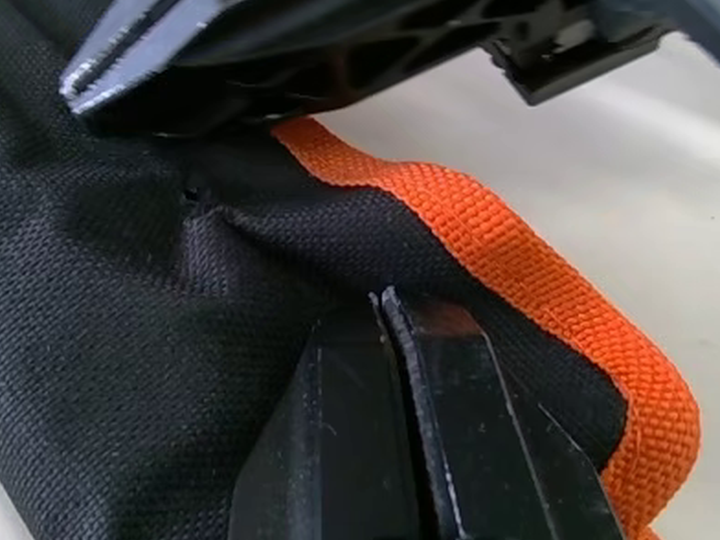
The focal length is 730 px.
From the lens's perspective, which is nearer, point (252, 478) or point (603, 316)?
point (252, 478)

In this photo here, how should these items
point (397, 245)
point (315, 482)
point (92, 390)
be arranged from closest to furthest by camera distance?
point (315, 482), point (92, 390), point (397, 245)

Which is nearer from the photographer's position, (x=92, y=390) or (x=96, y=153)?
(x=92, y=390)

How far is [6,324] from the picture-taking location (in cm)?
8.9

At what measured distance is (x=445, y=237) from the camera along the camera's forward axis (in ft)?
0.349

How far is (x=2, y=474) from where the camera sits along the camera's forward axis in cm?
8.6

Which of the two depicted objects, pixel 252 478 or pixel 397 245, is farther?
pixel 397 245

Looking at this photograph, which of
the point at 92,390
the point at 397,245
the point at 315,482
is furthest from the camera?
the point at 397,245

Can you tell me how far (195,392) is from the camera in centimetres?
8.6

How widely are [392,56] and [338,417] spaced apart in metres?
0.065

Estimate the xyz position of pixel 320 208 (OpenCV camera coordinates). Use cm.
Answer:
(-0.6, -0.9, 10.7)

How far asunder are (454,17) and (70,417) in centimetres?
7.7

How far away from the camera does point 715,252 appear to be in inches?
5.89

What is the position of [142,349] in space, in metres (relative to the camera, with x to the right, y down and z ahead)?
(-0.027, 0.010, 0.088)

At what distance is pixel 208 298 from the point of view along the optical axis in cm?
9.6

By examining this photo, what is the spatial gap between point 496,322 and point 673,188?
76mm

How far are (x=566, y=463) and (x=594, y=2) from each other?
79 millimetres

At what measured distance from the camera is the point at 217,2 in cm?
9.7

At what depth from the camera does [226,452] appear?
0.275 ft

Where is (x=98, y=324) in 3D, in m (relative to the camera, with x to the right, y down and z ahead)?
(-0.033, 0.007, 0.089)

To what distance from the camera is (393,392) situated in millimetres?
72

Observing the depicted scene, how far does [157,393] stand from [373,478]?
0.113ft

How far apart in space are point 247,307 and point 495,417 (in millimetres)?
41
